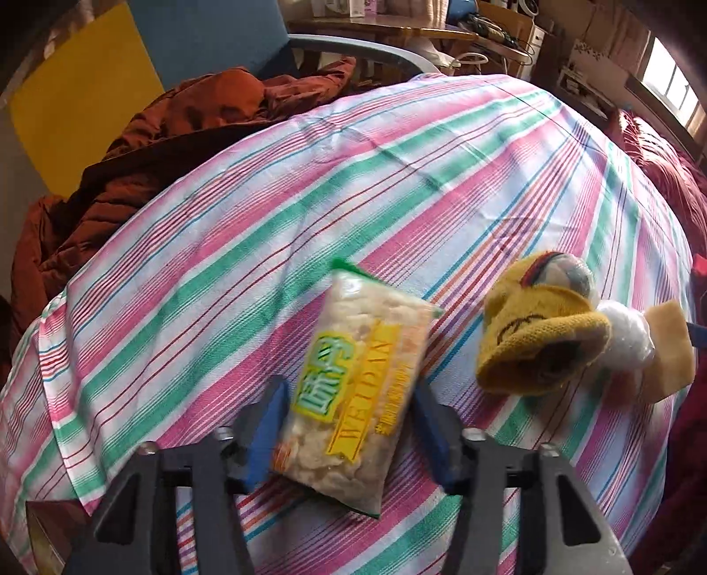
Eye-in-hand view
Work out how far the surface at (465, 262) is from the surface at (548, 438). Answer in a sentence.
Answer: Taking depth into account, the surface at (465, 262) and the surface at (548, 438) are 11.5 cm apart.
Judging by depth only, is the surface at (157, 135) nearer to the viewer than the surface at (328, 223)? Return a boolean.
Answer: false
What distance separates the surface at (308, 515) from the camera? Answer in a sentence.
Answer: From the viewpoint of this photo, the surface at (308, 515) is 9.8 cm away.
Which is closest to the camera between the surface at (290, 192) and the surface at (465, 262)? Answer in a sentence.
Answer: Depth-wise, of the surface at (290, 192) and the surface at (465, 262), the nearer is the surface at (465, 262).
Does the surface at (548, 438) or the surface at (246, 456) sit farther from the camera? Answer in a sentence.
Answer: Of the surface at (548, 438) and the surface at (246, 456), the more distant from the viewpoint is the surface at (548, 438).
How much is the distance from the surface at (290, 192) to the surface at (308, 515)? Answer in a sentence.
Answer: From the surface at (290, 192) to the surface at (308, 515) it is 19.1 cm.
